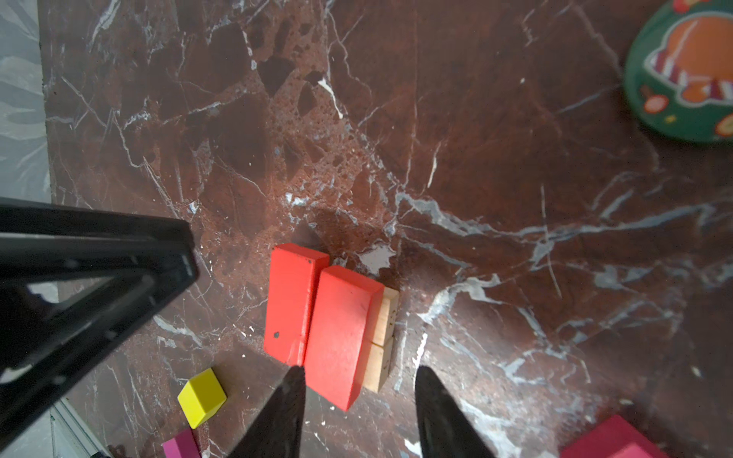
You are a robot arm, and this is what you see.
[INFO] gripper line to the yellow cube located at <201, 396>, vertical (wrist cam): Down 120 millimeters
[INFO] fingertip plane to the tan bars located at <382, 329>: 34 millimeters
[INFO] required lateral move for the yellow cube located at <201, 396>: Left
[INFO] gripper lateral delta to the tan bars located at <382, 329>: Right 14 millimeters
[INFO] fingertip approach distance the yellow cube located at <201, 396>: 71 millimeters
